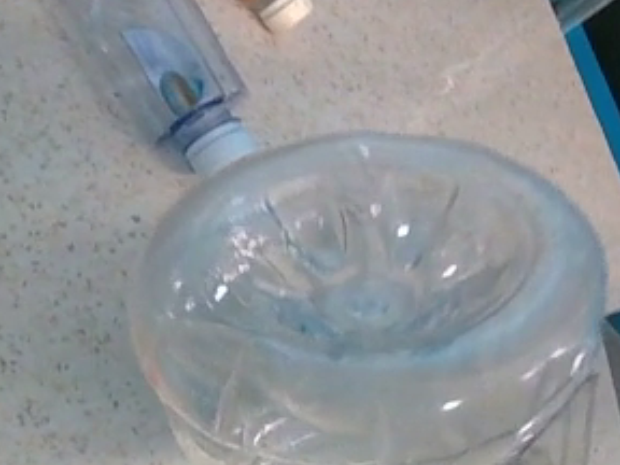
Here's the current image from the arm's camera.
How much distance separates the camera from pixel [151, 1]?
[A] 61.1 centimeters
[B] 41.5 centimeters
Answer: [B] 41.5 centimeters
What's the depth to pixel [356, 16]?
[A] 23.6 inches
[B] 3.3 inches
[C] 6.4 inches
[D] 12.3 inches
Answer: [A] 23.6 inches
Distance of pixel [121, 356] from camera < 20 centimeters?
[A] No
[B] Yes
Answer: [A] No
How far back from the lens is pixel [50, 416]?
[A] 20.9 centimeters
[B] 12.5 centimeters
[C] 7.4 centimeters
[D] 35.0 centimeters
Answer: [D] 35.0 centimeters
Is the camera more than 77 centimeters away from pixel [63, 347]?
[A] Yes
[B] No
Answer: [B] No
